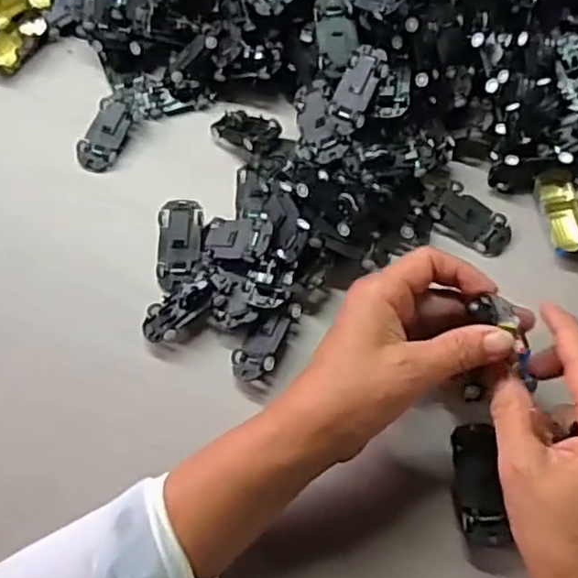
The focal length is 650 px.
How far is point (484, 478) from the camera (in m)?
0.354
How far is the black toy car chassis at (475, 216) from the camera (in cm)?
45.6
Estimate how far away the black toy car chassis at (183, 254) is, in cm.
44.8
